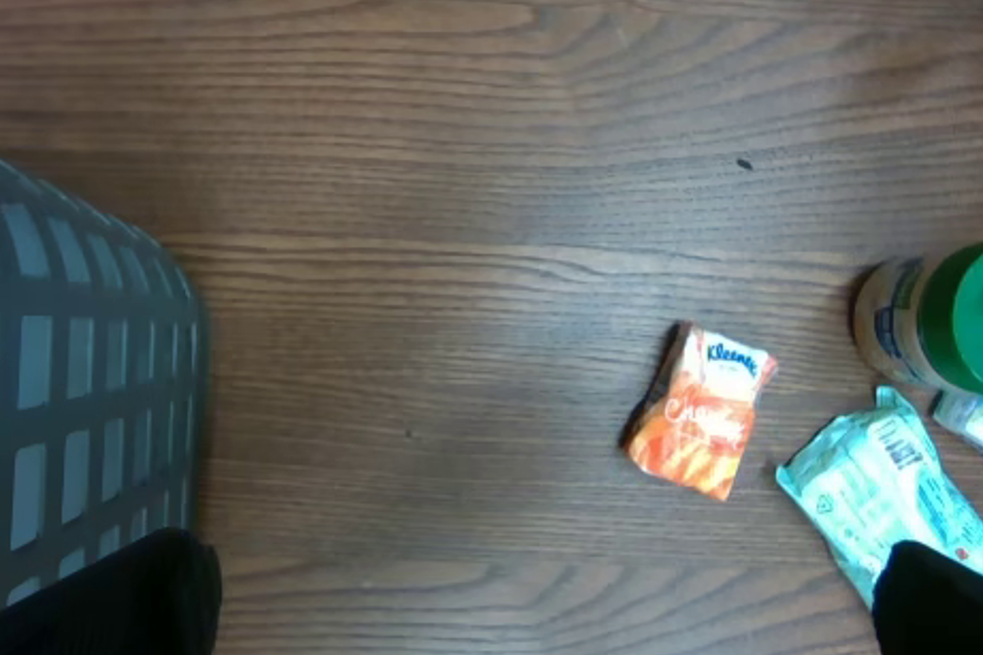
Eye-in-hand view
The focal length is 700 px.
How far ahead of the fingertips, along the gripper's axis, is the grey basket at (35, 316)?
10.3 centimeters
How much do the fingers need to go left or right to get in line with the orange tissue pack?
7.2 centimeters right
From where this photo was taken, how far away is the green-lidded jar?
27.7 centimeters
Tell me the along-axis distance from the gripper's tips to the orange tissue pack.
20.4 centimeters
Do you need to move left to be aligned with the grey basket?
Yes
